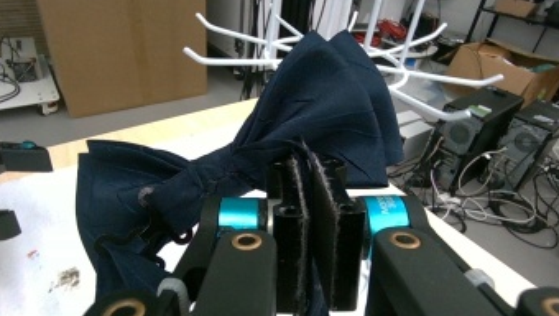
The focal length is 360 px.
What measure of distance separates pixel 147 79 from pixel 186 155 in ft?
5.137

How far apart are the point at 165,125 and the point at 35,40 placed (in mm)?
2005

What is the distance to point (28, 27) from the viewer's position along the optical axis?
2011mm

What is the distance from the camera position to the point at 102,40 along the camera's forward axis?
1665mm

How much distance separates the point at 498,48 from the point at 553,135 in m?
1.365

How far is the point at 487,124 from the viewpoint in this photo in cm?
139.3

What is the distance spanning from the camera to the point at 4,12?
6.295 feet

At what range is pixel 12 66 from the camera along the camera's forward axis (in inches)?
68.72

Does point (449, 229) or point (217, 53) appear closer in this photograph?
point (449, 229)

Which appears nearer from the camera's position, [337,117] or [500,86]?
[337,117]

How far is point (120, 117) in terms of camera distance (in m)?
1.816

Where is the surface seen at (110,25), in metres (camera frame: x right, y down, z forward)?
(-0.789, -0.618, 1.656)

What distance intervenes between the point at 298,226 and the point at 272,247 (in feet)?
0.047

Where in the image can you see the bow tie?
(313, 106)

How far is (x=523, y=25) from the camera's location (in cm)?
267.4

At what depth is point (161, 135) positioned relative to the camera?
552 mm

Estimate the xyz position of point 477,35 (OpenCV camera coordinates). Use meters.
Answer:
(1.571, -0.971, 2.919)

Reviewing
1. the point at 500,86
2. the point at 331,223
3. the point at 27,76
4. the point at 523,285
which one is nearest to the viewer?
the point at 331,223
